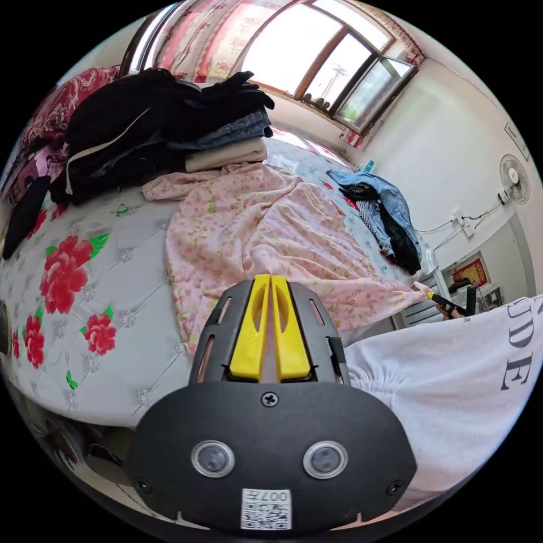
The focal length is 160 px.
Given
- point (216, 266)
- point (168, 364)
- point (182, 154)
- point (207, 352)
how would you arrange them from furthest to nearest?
point (182, 154)
point (216, 266)
point (168, 364)
point (207, 352)

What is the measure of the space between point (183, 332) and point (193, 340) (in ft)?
0.075

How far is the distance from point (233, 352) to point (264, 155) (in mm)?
616

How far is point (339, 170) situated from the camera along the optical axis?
1129mm

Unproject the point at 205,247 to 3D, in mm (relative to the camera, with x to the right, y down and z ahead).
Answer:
(-135, -55, 297)

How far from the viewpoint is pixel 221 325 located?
0.259 ft

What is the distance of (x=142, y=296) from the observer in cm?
22.7

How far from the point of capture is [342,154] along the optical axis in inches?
67.29

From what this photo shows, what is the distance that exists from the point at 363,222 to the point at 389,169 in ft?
4.811

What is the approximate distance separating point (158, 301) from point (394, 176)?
2.307 metres

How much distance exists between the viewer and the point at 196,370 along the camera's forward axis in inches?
2.31

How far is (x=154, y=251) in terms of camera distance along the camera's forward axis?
0.888 ft

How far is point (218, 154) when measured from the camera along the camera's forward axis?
15.93 inches

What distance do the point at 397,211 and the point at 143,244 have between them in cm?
116.5

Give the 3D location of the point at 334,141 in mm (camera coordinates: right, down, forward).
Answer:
(809, -1747, 1551)

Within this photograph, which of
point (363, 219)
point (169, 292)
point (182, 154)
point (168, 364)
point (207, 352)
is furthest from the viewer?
point (363, 219)

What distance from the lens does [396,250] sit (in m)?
0.654

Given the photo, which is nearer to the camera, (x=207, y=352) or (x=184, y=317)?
(x=207, y=352)

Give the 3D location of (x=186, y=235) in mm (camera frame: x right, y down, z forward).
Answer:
(-179, -82, 297)

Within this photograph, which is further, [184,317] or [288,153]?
[288,153]

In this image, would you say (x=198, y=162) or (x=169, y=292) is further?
(x=198, y=162)

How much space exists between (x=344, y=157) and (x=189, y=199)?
2.285 meters

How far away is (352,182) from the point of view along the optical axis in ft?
2.751
